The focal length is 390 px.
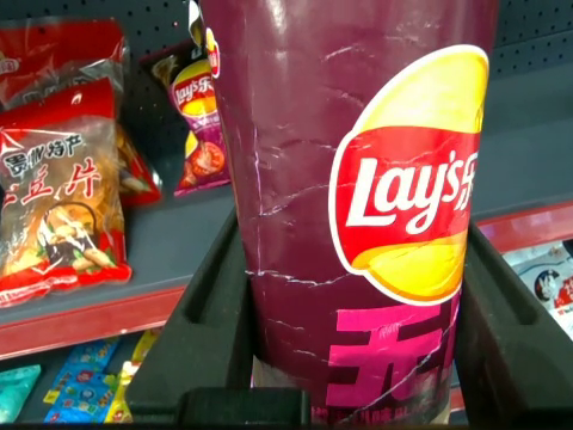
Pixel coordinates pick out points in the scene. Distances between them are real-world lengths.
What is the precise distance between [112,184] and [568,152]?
0.531 m

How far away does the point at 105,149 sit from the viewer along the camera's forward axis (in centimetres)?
48.7

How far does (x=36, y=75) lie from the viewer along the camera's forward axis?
0.551 m

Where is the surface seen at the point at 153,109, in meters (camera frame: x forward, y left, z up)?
(0.596, 0.197, 0.158)

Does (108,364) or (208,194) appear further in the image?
(108,364)

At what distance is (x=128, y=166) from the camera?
0.537 meters

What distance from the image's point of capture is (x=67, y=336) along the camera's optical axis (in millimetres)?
430

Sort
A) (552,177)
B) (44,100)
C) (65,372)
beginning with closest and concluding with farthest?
1. (552,177)
2. (44,100)
3. (65,372)

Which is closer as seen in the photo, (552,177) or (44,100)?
(552,177)

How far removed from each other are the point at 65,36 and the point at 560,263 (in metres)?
0.905

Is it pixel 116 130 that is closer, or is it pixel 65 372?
pixel 116 130

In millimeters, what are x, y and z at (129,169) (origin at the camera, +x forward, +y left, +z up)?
(538, 209, 62)

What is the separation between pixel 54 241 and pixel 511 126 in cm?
56.3

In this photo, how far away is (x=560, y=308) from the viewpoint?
649 mm

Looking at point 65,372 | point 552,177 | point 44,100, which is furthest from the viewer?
point 65,372

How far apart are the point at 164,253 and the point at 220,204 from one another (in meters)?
0.094

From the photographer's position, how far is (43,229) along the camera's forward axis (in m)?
0.450

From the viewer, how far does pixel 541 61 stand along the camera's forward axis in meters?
0.571

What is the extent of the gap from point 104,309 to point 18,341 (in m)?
0.111

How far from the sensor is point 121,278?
0.430 m

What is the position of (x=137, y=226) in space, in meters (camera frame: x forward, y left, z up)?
(0.510, 0.189, -0.015)

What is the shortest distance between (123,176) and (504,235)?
1.536 feet

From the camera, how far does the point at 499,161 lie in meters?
0.421
